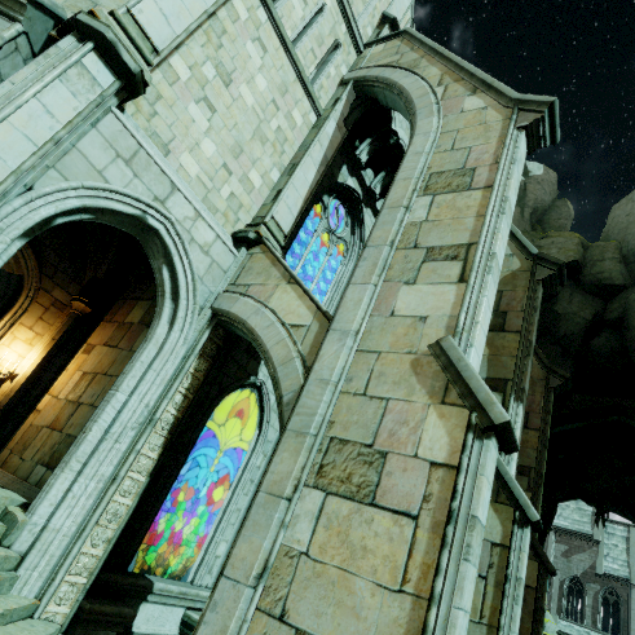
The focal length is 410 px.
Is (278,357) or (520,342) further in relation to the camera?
(520,342)

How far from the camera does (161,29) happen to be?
7489mm

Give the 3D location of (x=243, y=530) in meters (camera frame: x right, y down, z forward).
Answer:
(-0.87, 2.58, 4.98)

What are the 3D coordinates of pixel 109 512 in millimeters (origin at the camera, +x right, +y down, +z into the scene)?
(-3239, 3091, 6724)

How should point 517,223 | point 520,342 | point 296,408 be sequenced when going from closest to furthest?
point 296,408 < point 520,342 < point 517,223

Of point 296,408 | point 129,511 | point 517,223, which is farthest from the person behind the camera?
point 517,223

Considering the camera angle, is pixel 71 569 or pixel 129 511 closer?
pixel 71 569

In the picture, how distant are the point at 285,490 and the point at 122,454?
136 inches

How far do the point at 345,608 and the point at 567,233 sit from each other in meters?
18.6

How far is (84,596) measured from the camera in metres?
6.67

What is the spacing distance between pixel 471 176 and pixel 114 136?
592cm

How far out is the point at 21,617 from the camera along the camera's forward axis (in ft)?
18.7

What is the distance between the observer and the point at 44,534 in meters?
6.25

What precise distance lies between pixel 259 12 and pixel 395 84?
3.59 metres

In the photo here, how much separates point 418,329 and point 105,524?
18.8 feet

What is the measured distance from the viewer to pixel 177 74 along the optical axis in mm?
8362

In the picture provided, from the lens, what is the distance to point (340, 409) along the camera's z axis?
548 centimetres

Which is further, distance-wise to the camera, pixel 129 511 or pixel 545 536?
pixel 545 536

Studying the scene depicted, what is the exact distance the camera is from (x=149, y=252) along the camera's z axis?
25.9ft

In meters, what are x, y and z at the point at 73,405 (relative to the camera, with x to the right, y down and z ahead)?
(-5.55, 2.05, 10.00)

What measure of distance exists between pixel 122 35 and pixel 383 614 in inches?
333

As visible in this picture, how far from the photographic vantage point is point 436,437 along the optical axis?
4.60 m

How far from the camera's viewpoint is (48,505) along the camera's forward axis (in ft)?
21.3
